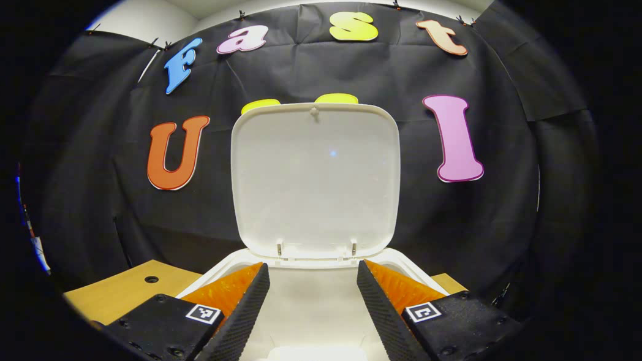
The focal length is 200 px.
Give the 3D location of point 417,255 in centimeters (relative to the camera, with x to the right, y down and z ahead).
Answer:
(28.2, 24.6, 48.1)

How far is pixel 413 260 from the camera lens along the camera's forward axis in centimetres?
48.2

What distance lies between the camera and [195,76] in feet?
1.756

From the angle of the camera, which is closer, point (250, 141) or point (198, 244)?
point (250, 141)

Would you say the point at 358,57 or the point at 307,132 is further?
the point at 358,57

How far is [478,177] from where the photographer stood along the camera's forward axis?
17.01 inches

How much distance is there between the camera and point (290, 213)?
20.5cm

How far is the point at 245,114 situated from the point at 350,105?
0.369 ft

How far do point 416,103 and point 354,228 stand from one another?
0.518 m

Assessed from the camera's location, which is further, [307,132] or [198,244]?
[198,244]

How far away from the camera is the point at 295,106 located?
0.190 m

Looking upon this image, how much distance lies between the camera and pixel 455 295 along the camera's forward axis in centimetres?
7.0

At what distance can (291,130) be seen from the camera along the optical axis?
19.4cm

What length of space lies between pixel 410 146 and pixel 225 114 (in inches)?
21.72

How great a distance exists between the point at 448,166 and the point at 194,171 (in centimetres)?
73.6

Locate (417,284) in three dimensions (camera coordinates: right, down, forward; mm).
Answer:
(66, 79, 103)

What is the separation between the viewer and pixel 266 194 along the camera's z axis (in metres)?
0.202

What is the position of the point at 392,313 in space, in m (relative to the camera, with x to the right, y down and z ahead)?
(0.037, 0.076, 0.072)

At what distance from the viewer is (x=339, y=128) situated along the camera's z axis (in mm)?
195

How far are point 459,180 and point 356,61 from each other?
52.0cm

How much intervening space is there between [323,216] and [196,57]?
0.888 m
